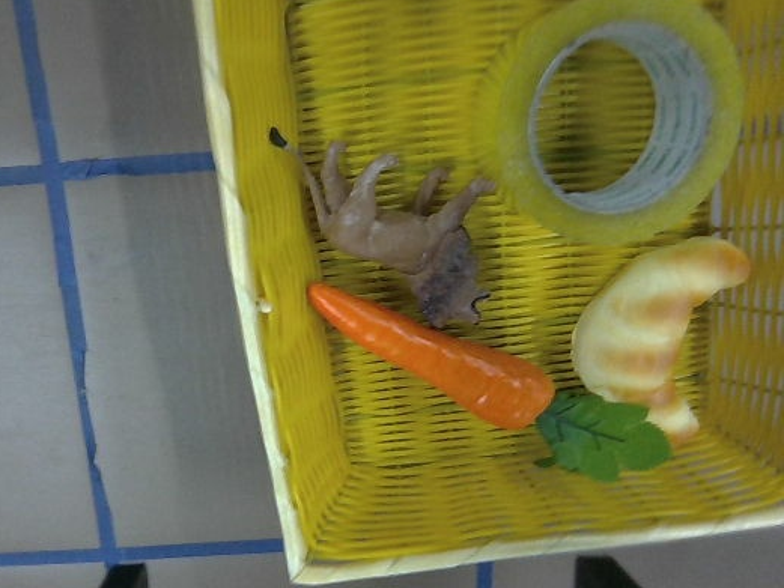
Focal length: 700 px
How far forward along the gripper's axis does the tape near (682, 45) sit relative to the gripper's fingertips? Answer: 16.1 centimeters
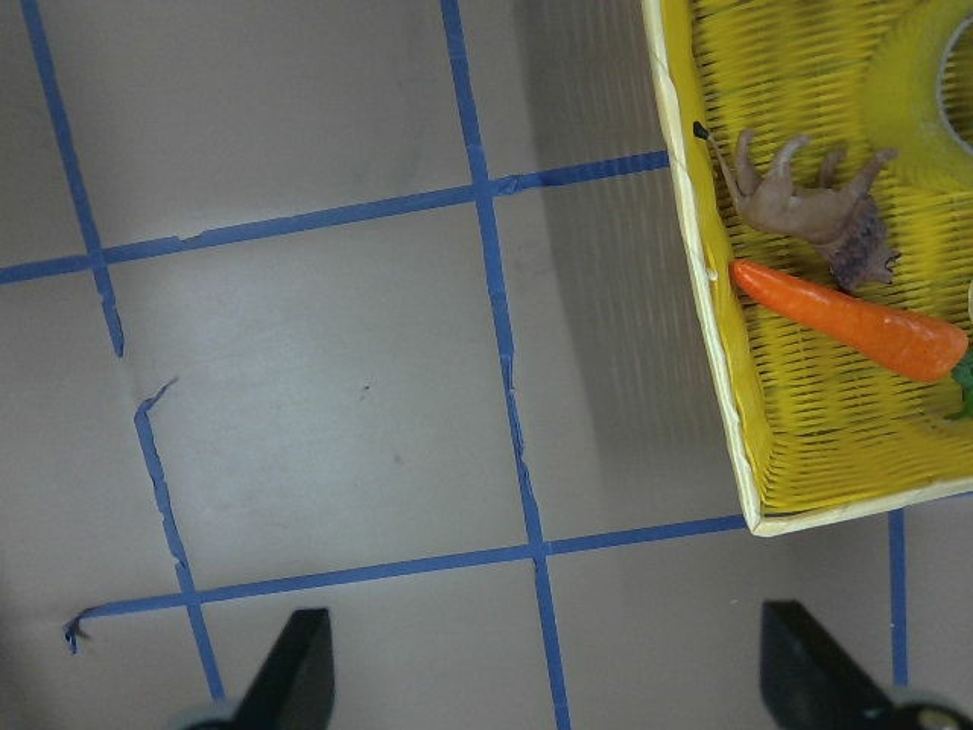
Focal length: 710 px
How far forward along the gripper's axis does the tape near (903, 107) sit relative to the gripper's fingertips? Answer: 22.3 centimeters
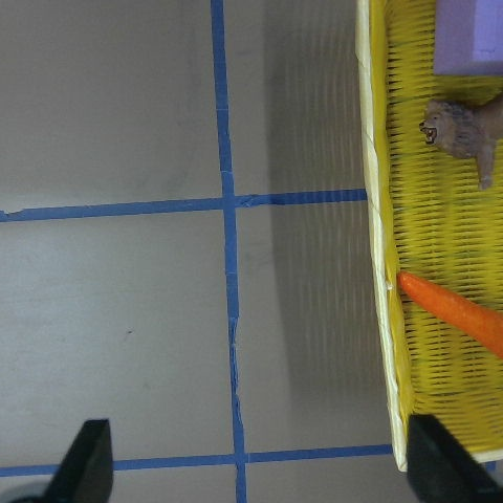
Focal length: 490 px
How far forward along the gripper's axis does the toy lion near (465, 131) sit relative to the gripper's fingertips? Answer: 21.8 centimeters
